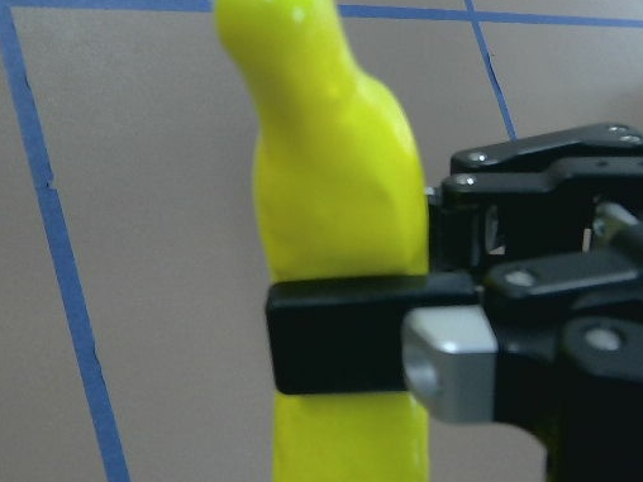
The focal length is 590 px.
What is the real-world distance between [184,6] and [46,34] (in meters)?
0.088

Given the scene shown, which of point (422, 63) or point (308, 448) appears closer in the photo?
point (308, 448)

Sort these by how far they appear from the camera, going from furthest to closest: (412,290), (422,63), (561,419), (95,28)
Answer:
(422,63) → (95,28) → (412,290) → (561,419)

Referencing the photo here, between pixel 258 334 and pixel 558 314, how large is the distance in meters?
0.267

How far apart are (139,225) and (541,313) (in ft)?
0.861

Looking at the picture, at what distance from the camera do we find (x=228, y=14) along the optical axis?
89mm

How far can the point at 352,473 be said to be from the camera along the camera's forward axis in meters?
0.122

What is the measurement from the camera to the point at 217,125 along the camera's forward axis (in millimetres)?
356

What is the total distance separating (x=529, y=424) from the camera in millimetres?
85

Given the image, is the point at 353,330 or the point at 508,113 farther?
the point at 508,113

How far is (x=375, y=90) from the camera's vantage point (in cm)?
10.8

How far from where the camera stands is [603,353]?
7.6 cm

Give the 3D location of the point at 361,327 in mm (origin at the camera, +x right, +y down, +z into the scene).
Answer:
(7, 15, 104)

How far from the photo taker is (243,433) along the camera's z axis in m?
0.324

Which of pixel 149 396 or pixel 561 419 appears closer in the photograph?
pixel 561 419

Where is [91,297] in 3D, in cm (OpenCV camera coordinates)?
(-11.5, 2.9, 29.4)

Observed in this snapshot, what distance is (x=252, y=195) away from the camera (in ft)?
1.179

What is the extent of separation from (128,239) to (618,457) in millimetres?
276

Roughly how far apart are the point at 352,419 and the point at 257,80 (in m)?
0.067

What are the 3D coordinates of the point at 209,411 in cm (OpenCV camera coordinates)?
(-6.0, 9.1, 31.6)

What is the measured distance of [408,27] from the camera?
0.476 m

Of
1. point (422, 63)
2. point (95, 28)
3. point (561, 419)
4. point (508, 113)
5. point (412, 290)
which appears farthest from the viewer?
point (508, 113)

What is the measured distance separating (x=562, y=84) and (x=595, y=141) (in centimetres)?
49.3
